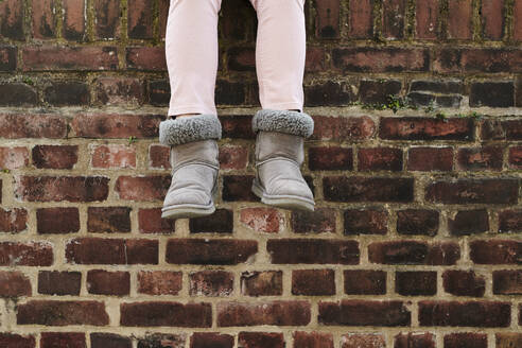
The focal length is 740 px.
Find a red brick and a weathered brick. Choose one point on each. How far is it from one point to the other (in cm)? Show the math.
Red brick: at (380, 59), depth ~ 170.3 cm
Weathered brick: at (69, 57), depth ~ 170.3 cm
Difference across the image ~ 71.5 cm
Depth difference = 170.3 - 170.3 = 0.0 cm
Total distance = sqrt(difference across the image**2 + depth difference**2) = sqrt(71.5**2 + 0.0**2) = 71.5 cm
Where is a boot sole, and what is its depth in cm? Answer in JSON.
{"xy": [282, 199], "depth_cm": 145.8}
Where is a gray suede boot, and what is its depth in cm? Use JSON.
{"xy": [191, 164], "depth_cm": 150.8}
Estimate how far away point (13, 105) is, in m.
1.71
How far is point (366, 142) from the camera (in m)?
1.71
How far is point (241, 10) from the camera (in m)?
1.70
